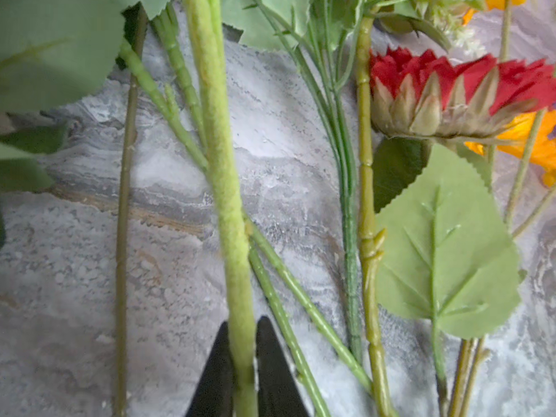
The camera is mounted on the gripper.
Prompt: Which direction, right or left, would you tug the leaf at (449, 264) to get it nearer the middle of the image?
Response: Left

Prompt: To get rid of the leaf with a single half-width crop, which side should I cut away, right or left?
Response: Right

